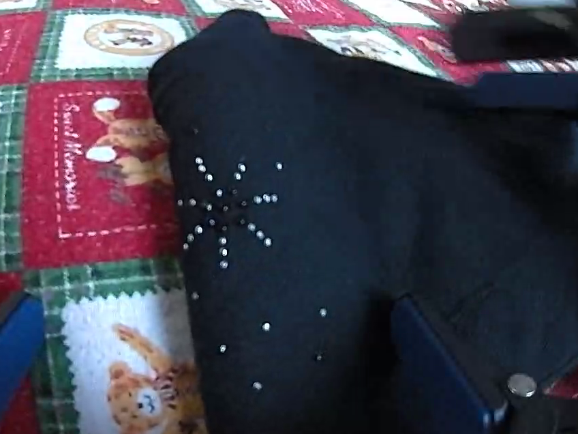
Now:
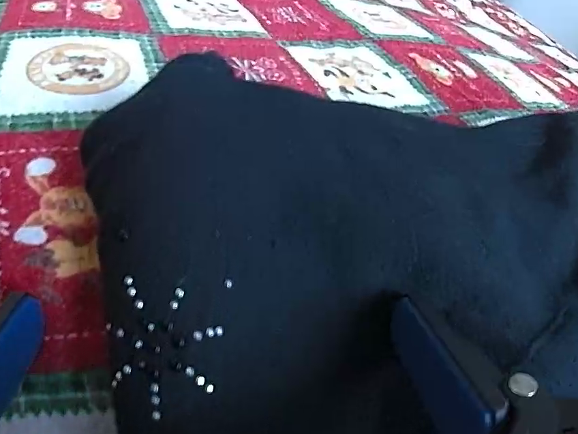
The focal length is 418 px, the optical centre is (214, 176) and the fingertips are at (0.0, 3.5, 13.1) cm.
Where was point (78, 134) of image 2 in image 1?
[138, 80]
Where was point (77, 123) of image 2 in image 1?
[134, 75]
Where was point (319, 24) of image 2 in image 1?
[335, 14]
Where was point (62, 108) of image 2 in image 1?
[120, 64]
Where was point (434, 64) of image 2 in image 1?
[440, 46]
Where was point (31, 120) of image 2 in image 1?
[93, 72]
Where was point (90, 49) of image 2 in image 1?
[138, 24]
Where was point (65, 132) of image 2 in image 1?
[125, 81]
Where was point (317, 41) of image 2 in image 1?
[334, 26]
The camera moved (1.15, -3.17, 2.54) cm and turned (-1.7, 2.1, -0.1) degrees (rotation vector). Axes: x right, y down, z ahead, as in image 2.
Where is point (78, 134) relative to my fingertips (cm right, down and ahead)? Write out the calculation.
Match in image 1: (138, 80)
Lens distortion: small
Without the rotation = (138, 80) rotated by (1.7, -2.1, 0.1) degrees = (122, 66)
Parallax in y = 66 - 134 = -68 px
Pixels from centre = 66 - 176 = -110 px
Depth = (focal length * move down - pixels from centre * move ahead) / parallax = (418 * (-3.17) - (-110) * 2.54) / (-68) = (-1325.06 - (-279.4)) / (-68) = -1045.66 / (-68) = 15.4 cm
Right of the camera ~ -5.2 cm
Down from the camera ~ -1.6 cm
From the fingertips = (right, down, depth) - fingertips = (-5.2, -1.6, 15.4) - (0.0, 3.5, 13.1) = (-5.2, -5.1, 2.3) cm
Between the fingers? no
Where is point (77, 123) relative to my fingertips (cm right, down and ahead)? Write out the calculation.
Match in image 1: (134, 75)
Lens distortion: small
Without the rotation = (134, 75) rotated by (1.7, -2.1, 0.1) degrees = (118, 61)
Parallax in y = 61 - 123 = -62 px
Pixels from centre = 61 - 176 = -115 px
Depth = (focal length * move down - pixels from centre * move ahead) / parallax = (418 * (-3.17) - (-115) * 2.54) / (-62) = (-1325.06 - (-292.1)) / (-62) = -1032.96 / (-62) = 16.7 cm
Right of the camera ~ -5.8 cm
Down from the camera ~ -2.2 cm
From the fingertips = (right, down, depth) - fingertips = (-5.8, -2.2, 16.7) - (0.0, 3.5, 13.1) = (-5.8, -5.7, 3.6) cm
Between the fingers? no
